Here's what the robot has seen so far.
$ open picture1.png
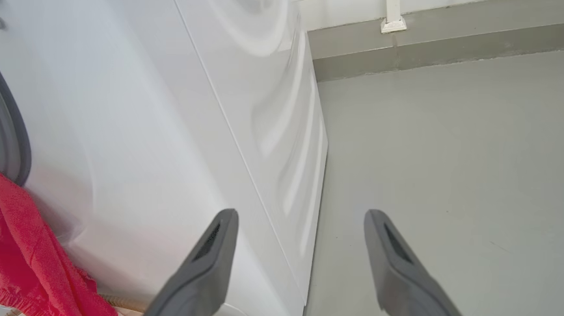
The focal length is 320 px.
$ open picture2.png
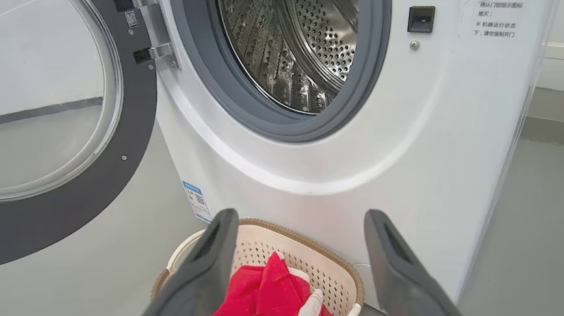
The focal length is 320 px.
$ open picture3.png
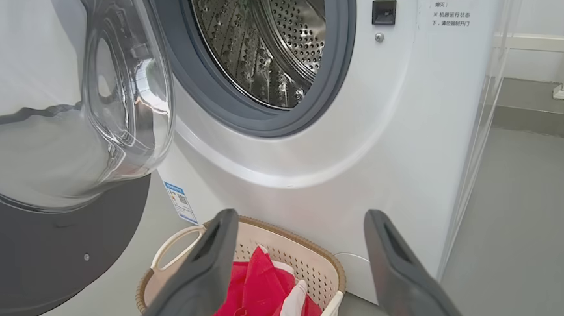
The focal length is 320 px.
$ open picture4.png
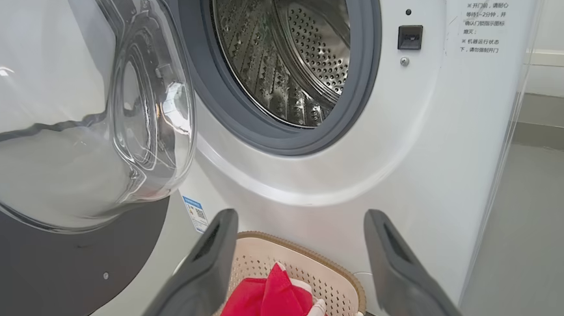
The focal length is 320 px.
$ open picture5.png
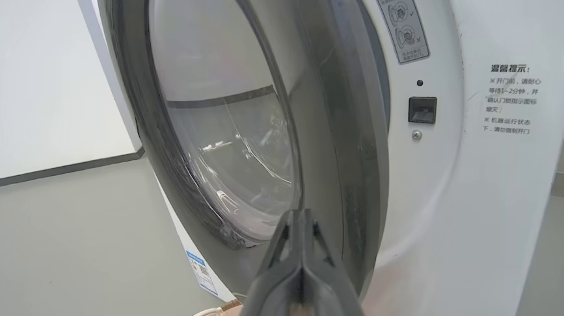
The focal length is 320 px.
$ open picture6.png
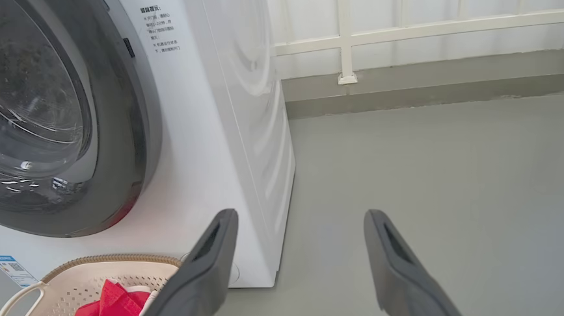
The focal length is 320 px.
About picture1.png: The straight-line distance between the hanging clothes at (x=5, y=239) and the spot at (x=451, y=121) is 79.1 cm.
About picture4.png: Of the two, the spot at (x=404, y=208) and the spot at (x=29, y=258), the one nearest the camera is the spot at (x=29, y=258).
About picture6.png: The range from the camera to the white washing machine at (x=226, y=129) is 43.5 cm.
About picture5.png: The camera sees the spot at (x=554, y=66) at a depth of 19.3 cm.
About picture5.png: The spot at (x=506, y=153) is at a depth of 23.0 cm.
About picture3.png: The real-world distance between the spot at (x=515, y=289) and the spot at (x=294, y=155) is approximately 46.5 cm.
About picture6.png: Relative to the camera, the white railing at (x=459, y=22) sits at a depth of 113.4 cm.
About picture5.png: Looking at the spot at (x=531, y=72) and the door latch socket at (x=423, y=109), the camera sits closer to the spot at (x=531, y=72).
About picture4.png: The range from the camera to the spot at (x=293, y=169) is 50.9 cm.
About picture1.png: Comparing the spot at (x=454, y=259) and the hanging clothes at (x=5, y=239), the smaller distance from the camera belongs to the hanging clothes at (x=5, y=239).
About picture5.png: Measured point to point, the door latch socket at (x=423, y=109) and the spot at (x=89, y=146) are 180.7 cm apart.
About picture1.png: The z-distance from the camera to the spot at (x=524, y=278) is 41.9 cm.
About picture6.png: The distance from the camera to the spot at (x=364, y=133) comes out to 107.8 cm.
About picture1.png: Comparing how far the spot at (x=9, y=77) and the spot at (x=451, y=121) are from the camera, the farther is the spot at (x=451, y=121).
